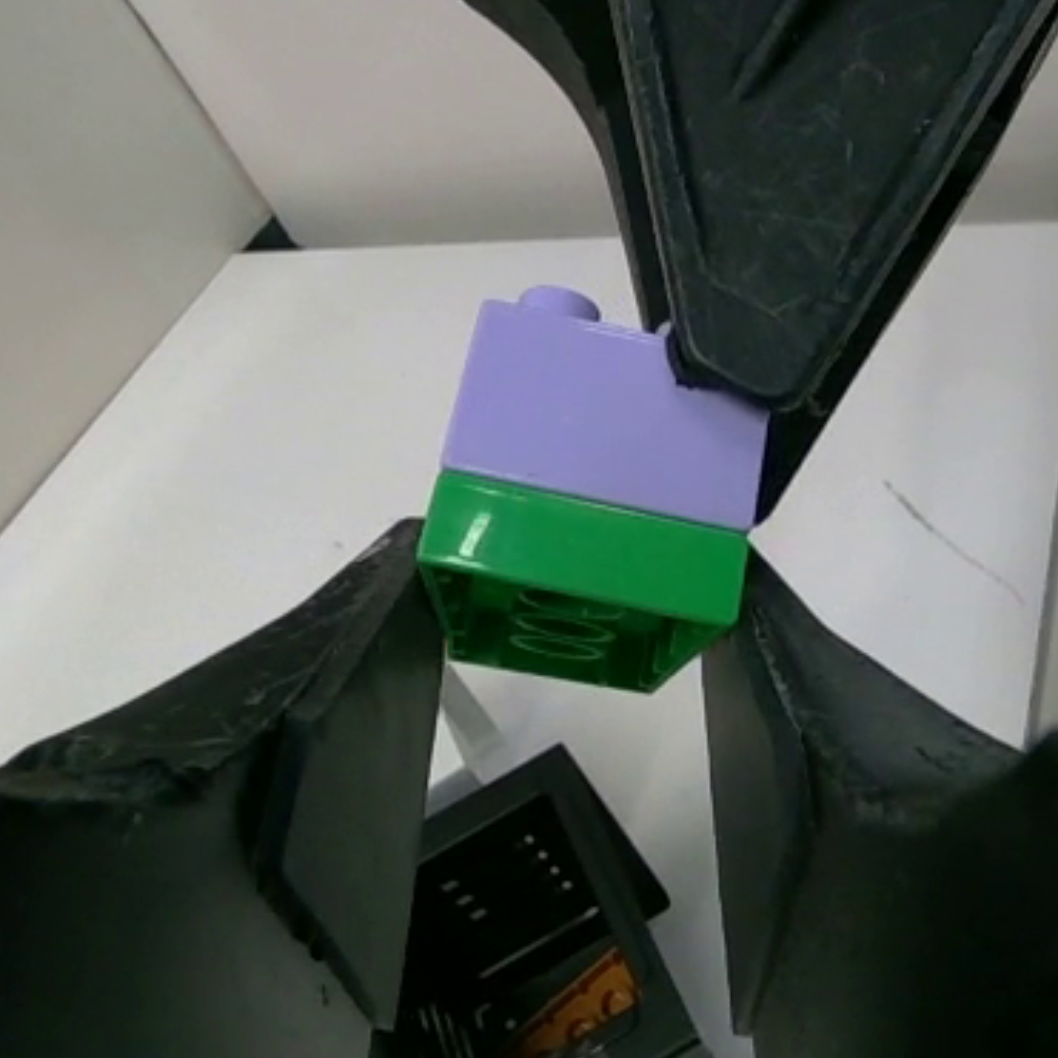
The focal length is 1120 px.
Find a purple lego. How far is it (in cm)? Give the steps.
Position in the image: (571, 403)
Edges: (467, 370), (765, 435)
Size in pixels = √((765 - 467)² + (435 - 370)²) = 305 px
Physical size ≈ 3.1 cm
Distance from the camera = focal length × physical size / size in pixels = 1120 × 3.1 / 305 = 11.4 cm
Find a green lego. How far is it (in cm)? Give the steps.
Position in the image: (551, 583)
Edges: (419, 557), (729, 624)
Size in pixels = √((729 - 419)² + (624 - 557)²) = 317 px
Physical size ≈ 3.1 cm
Distance from the camera = focal length × physical size / size in pixels = 1120 × 3.1 / 317 = 11.0 cm
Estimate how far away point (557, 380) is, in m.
0.12
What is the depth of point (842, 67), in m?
0.12
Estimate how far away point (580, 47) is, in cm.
16.8
